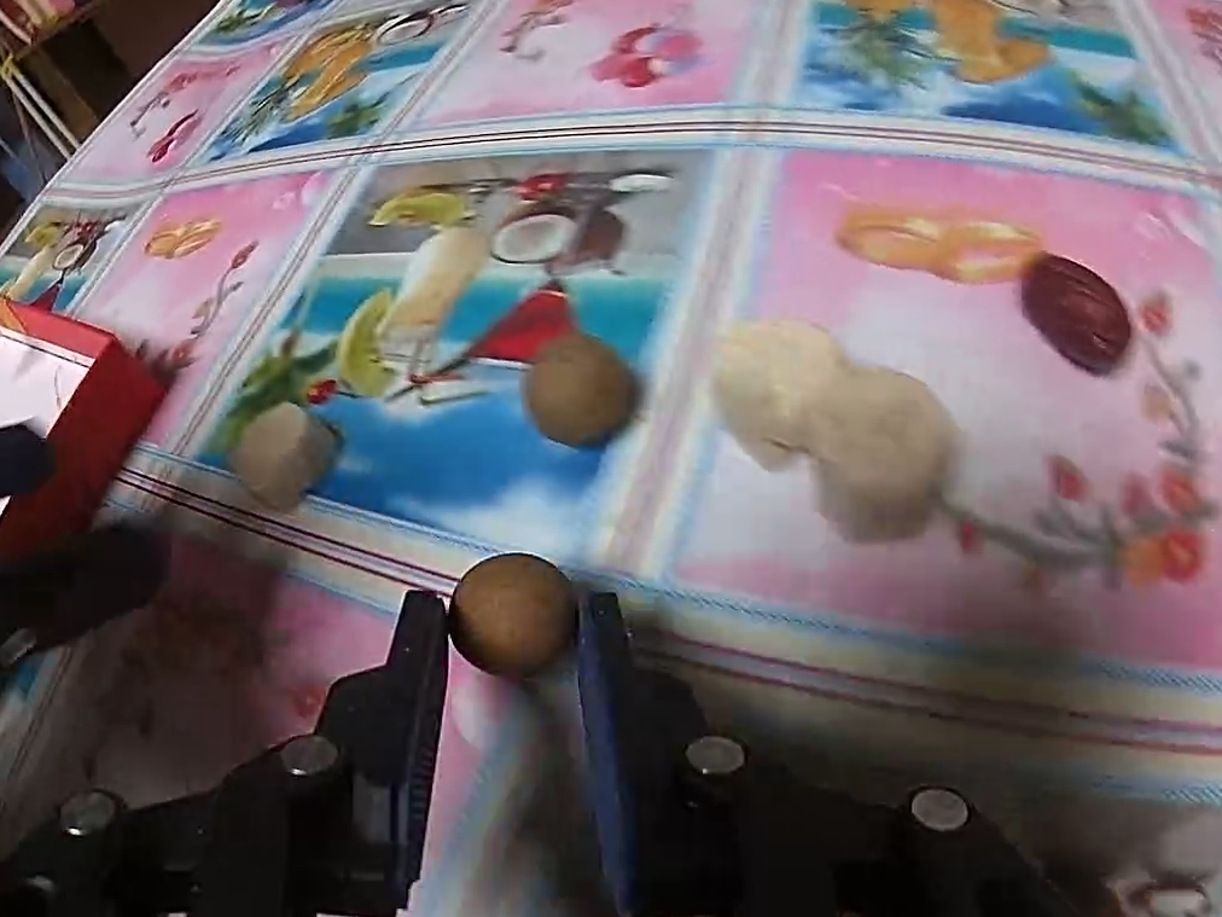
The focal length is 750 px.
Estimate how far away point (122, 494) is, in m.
0.210
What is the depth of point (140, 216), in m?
0.328
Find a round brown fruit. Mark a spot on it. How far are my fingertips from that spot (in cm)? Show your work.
Where the fingertips would meet: at (516, 625), depth ≈ 12.9 cm
Round brown fruit: at (508, 620), depth ≈ 11.0 cm
Forward = object depth − fingertip depth = 11.0 − 12.9 = -1.9 cm
Right of the fingertips ≈ -0.1 cm
Down from the fingertips ≈ -0.6 cm
Distance = √(forward² + right² + down²) = √((-1.9)² + (-0.1)² + (-0.6)²) = 2.0 cm
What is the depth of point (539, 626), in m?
0.110
